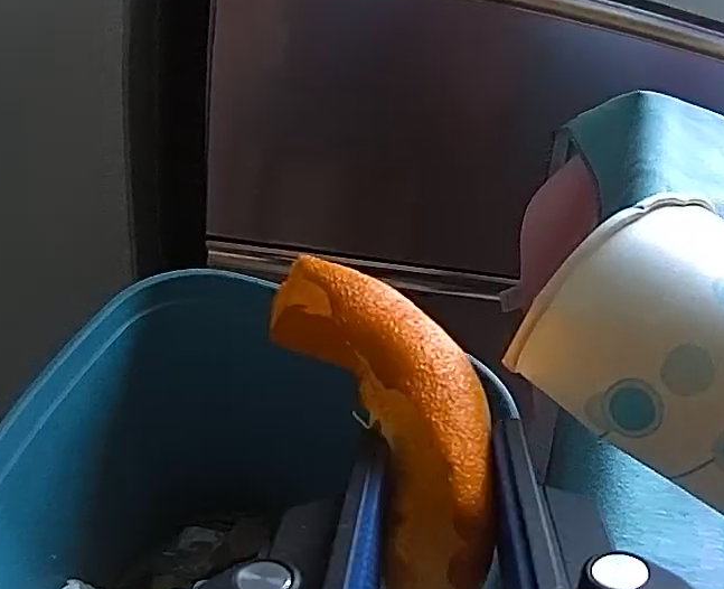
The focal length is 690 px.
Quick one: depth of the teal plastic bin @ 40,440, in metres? 0.253m
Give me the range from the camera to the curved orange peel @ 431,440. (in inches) 4.3in
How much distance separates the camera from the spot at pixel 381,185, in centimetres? 67.0cm
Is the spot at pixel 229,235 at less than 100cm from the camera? Yes
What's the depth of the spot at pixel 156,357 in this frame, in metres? 0.320m
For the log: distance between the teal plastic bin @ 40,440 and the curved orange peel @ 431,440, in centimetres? 20.5cm
